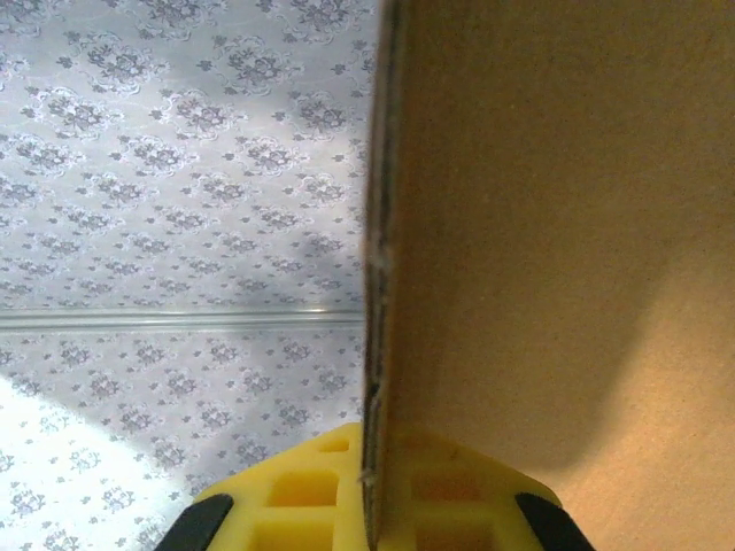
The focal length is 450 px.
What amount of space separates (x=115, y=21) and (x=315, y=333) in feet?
1.867

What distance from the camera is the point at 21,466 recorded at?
0.688 m

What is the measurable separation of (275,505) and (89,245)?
0.716m

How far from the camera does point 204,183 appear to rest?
563 mm

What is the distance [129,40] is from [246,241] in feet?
1.020

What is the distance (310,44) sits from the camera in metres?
0.419

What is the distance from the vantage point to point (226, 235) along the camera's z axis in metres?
0.654

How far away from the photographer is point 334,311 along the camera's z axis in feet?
2.776

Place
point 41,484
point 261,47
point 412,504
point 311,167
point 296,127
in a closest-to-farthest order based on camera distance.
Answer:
point 412,504
point 261,47
point 296,127
point 311,167
point 41,484

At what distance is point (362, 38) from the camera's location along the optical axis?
41.7 cm

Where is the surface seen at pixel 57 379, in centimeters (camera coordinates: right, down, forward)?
(-53.7, 17.8, 76.6)

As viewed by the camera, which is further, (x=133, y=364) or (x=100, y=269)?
(x=133, y=364)

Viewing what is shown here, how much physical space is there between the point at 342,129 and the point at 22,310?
701mm

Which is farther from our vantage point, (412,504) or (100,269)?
(100,269)

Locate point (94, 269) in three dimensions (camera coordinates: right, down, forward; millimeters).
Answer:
(-435, -11, 706)

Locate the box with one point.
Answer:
(551, 230)

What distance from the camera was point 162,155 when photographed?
0.523 meters

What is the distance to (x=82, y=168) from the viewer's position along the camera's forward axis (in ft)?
1.749
